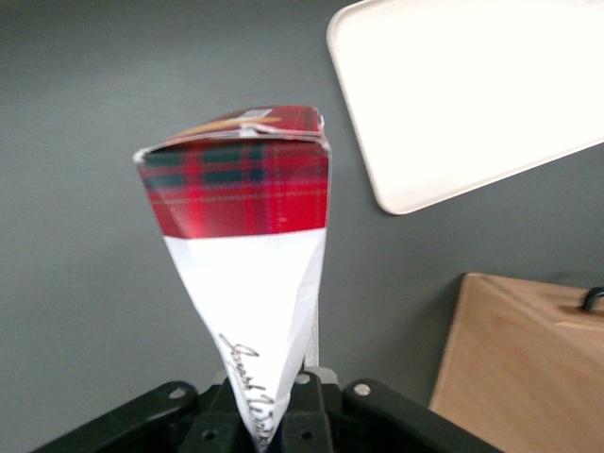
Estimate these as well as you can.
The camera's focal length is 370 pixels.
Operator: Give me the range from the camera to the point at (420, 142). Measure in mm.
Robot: It's roughly 479 mm from the lens.
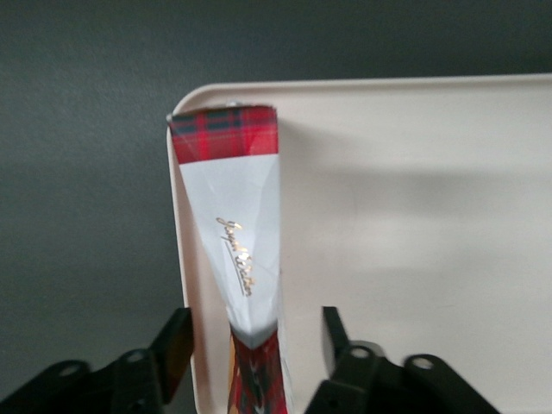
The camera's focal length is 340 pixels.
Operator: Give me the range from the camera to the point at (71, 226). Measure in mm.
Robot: It's roughly 238 mm from the lens.
